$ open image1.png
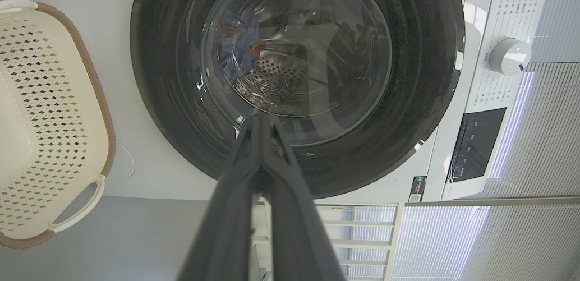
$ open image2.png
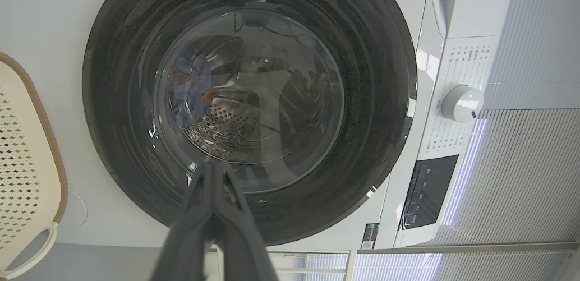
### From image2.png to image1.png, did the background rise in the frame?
yes

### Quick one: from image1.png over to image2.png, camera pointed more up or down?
up

